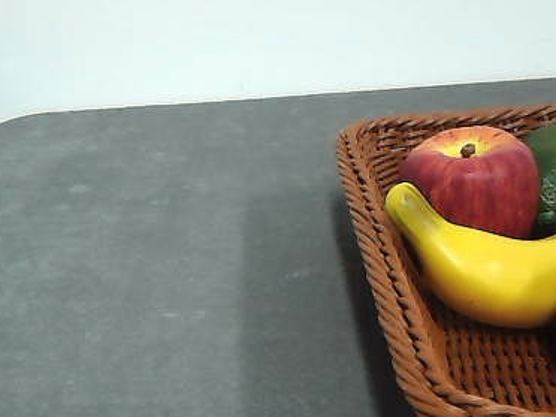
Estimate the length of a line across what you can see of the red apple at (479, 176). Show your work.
Real span: about 6.5 cm
Edge pixels: (406, 158), (539, 191)
Span in pixels = sqrt((539 - 406)^2 + (191 - 158)^2) = 137 px
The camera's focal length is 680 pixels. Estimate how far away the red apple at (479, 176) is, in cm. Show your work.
Depth = focal length * real span / span in pixels = 680 * 6.5 / 137 = 32.3 cm
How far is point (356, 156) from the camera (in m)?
0.375
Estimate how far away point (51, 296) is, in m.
0.401
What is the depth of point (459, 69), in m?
0.678
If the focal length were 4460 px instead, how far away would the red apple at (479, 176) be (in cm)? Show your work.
Depth = focal length * real span / span in pixels = 4460 * 6.5 / 137 = 211.6 cm
